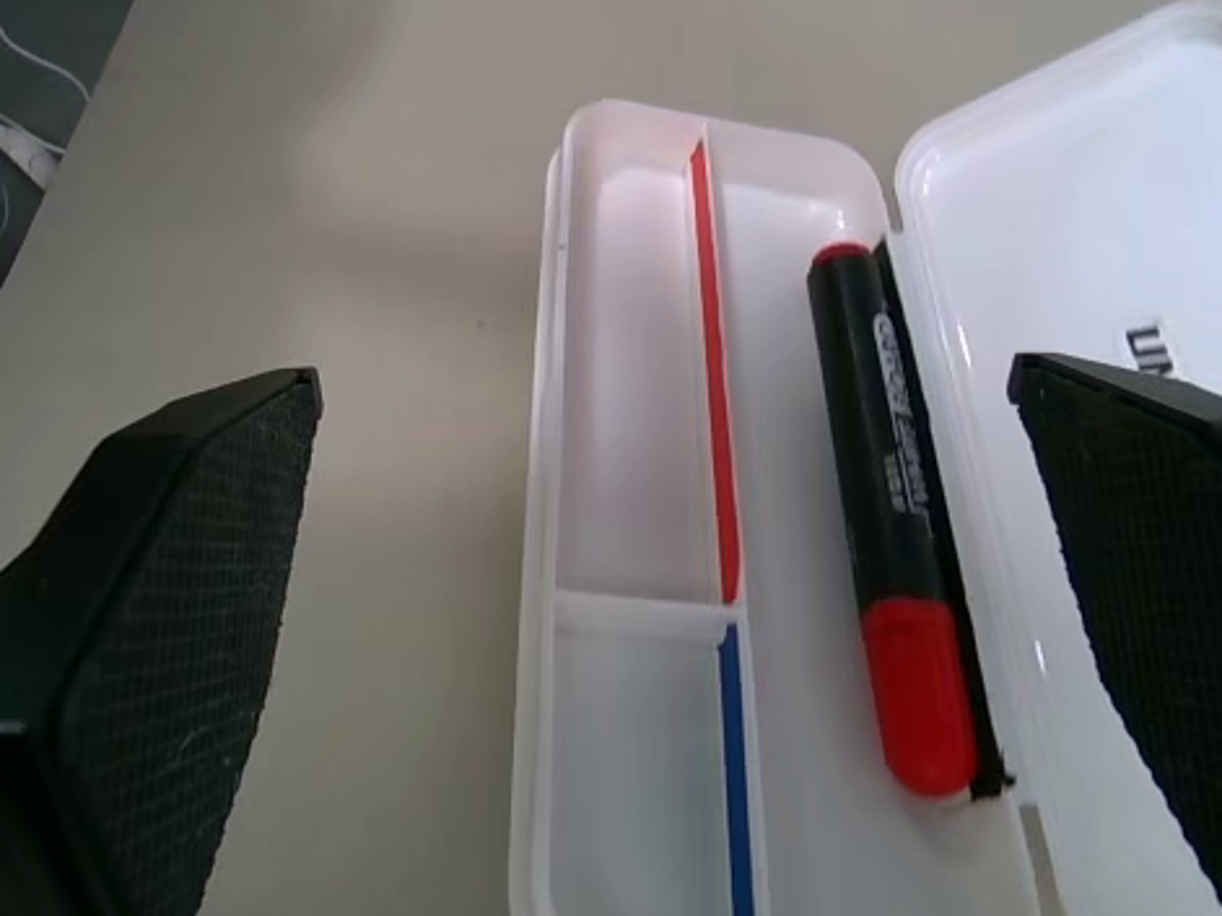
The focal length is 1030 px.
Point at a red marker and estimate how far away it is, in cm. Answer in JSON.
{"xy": [917, 670], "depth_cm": 20.5}
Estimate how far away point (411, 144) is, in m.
0.281
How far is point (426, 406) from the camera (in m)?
0.231
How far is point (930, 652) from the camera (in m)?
0.206
